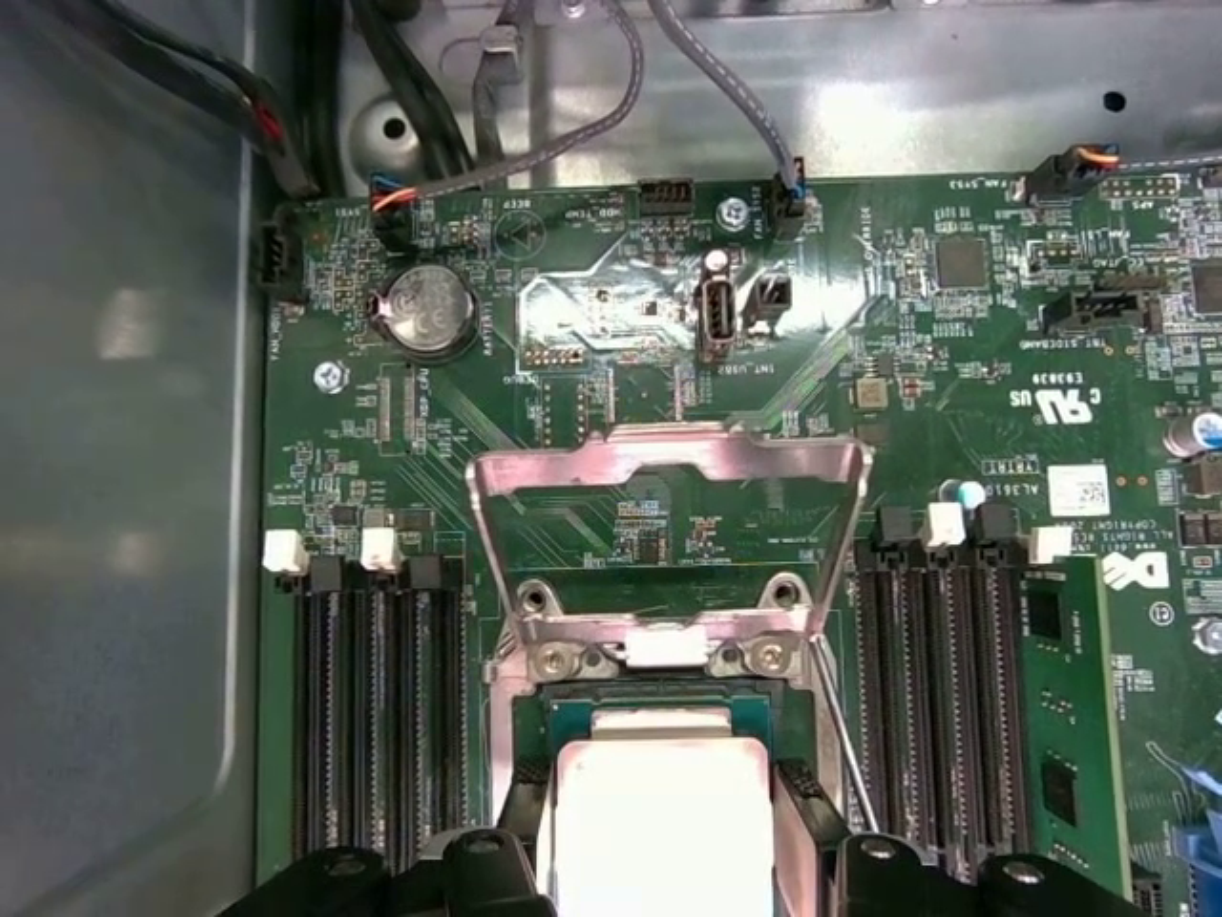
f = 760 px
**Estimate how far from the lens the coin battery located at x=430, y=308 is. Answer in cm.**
17.0 cm.

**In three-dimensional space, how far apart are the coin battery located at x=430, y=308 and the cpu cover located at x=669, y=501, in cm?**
6.9 cm.

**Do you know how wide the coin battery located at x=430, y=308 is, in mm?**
23 mm.

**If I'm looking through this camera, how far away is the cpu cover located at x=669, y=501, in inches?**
6.7 in.

